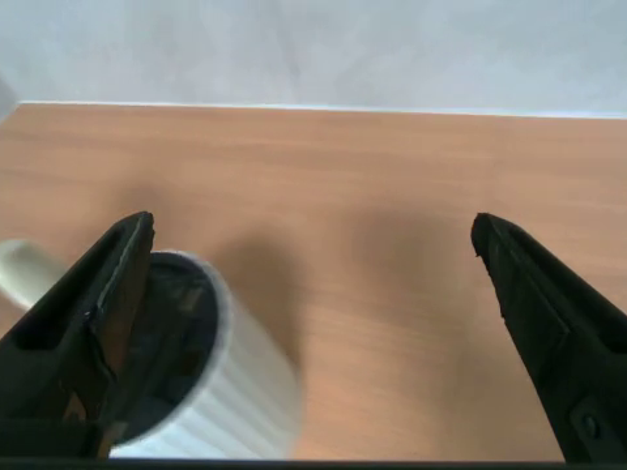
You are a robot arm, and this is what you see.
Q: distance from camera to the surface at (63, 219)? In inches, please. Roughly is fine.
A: 28in
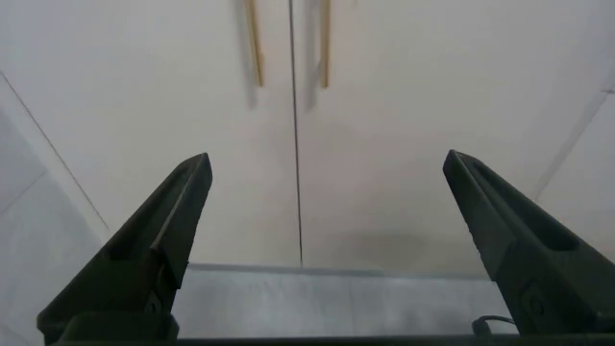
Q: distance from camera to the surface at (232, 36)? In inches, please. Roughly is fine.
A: 14in
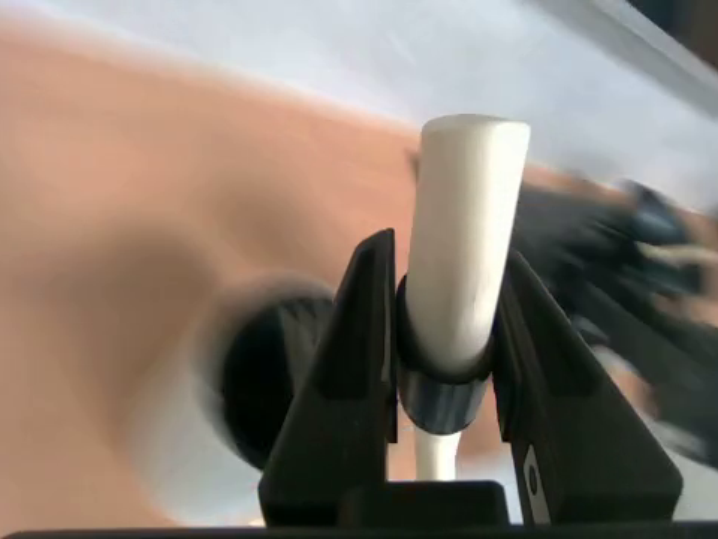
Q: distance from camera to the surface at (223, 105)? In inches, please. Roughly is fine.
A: 25in
